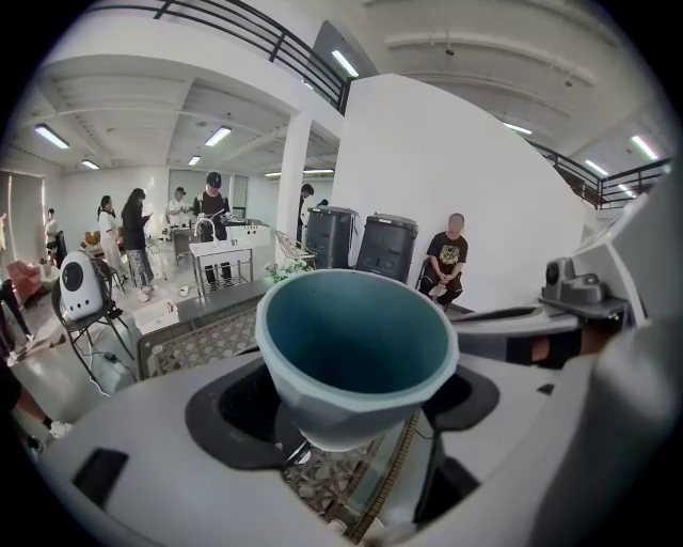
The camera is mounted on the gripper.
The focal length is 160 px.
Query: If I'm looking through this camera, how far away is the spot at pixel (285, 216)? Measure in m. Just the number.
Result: 2.11
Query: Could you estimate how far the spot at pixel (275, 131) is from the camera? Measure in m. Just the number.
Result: 2.53
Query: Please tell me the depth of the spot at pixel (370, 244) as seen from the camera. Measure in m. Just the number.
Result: 1.75
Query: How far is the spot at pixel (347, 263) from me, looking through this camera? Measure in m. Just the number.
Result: 2.31
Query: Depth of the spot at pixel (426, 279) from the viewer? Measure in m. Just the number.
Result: 1.87
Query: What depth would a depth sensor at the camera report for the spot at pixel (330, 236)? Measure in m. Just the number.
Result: 1.99
